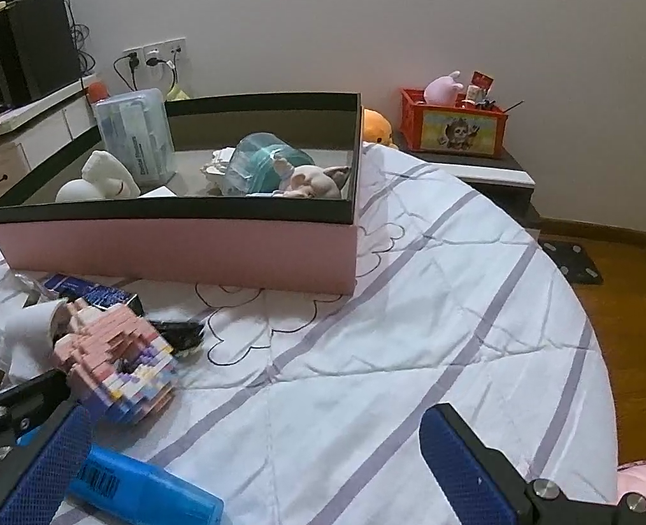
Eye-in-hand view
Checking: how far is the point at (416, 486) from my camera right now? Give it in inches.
About 5.2 in from the camera.
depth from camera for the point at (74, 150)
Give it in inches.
I'd say 12.9 in.
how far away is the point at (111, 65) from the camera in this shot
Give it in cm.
The camera is 119.5 cm from the point at (111, 65).
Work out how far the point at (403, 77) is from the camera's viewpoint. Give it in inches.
Roughly 49.5 in.
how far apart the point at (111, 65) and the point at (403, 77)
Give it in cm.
107.1 cm or so.
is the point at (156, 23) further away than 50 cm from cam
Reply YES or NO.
YES.
